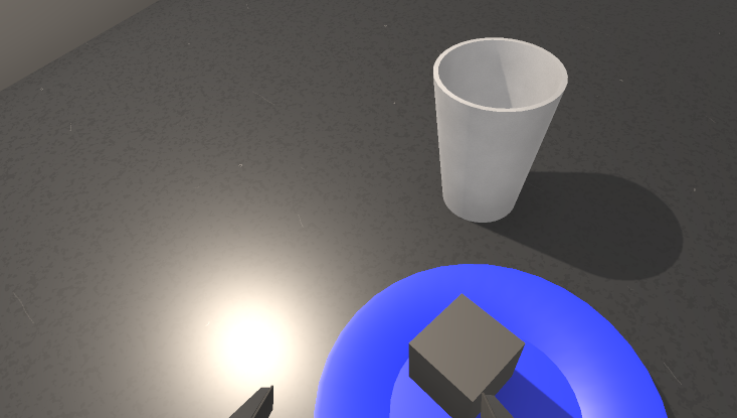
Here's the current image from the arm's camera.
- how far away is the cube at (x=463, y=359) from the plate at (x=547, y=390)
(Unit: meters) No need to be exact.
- 0.06 meters
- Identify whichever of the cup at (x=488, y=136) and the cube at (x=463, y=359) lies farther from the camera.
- the cup
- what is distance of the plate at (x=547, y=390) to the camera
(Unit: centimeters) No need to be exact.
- 25 centimeters
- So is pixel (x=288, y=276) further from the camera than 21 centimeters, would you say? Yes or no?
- yes
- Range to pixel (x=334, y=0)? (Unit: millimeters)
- 588 millimeters
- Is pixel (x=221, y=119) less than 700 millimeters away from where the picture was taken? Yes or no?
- yes
